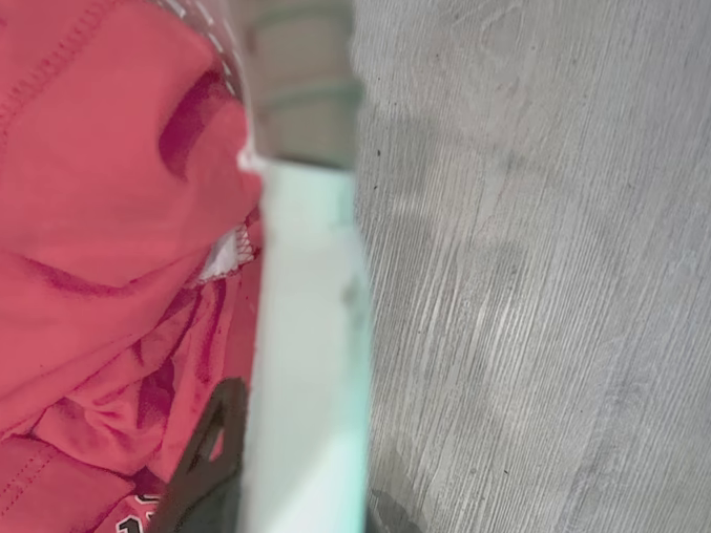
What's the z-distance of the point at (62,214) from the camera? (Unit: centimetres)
It's roughly 11.2 centimetres from the lens.
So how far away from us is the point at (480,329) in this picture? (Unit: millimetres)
It's about 442 millimetres away.
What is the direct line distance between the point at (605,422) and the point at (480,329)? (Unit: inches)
I get 5.2 inches.
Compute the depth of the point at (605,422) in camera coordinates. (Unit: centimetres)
Roughly 46.1 centimetres from the viewpoint.
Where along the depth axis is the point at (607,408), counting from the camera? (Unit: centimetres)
Depth: 46.0 centimetres.
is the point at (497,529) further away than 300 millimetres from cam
yes
